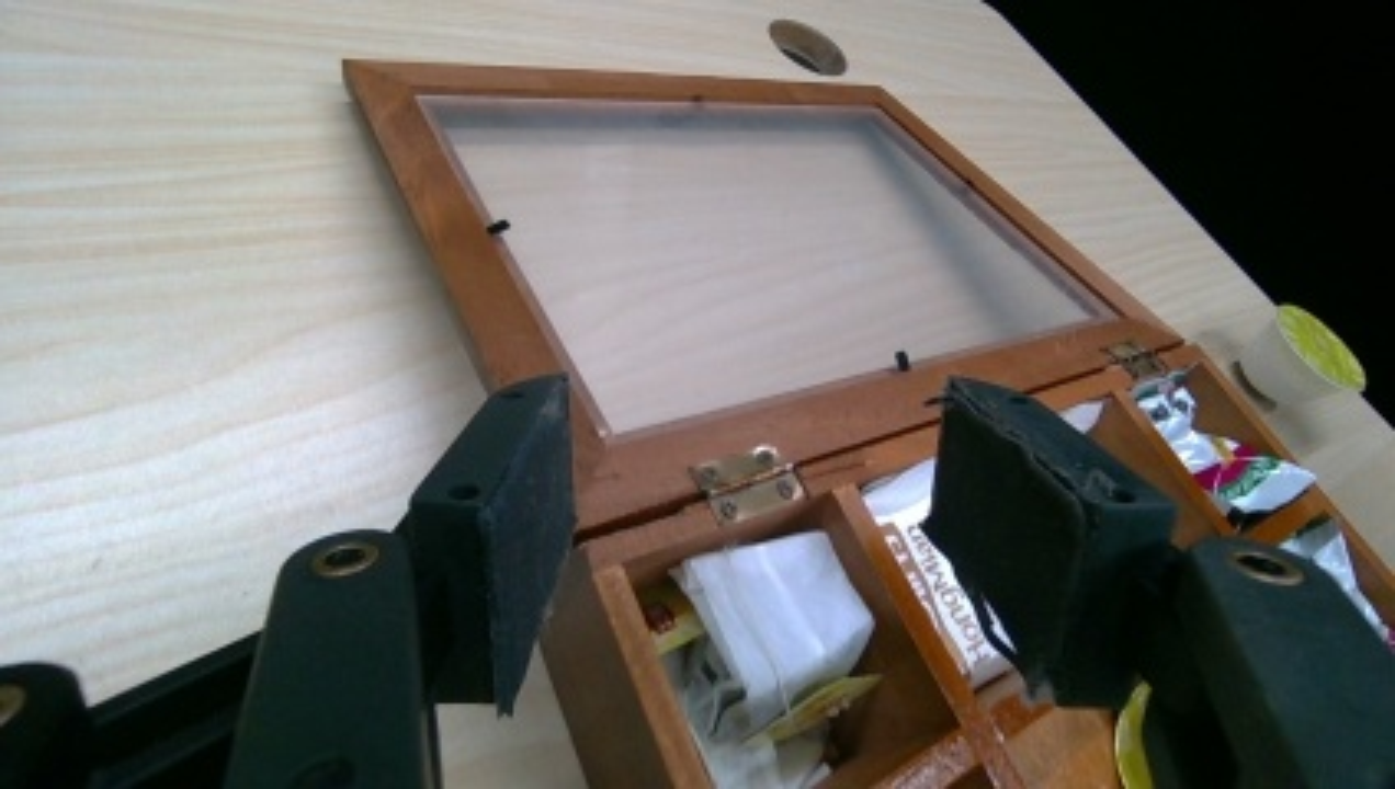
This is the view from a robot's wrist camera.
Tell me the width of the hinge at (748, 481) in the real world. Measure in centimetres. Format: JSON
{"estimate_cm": 1.5}

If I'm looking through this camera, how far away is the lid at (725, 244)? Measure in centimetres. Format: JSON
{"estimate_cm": 28.0}

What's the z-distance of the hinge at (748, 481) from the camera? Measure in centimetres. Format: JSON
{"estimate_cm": 16.1}

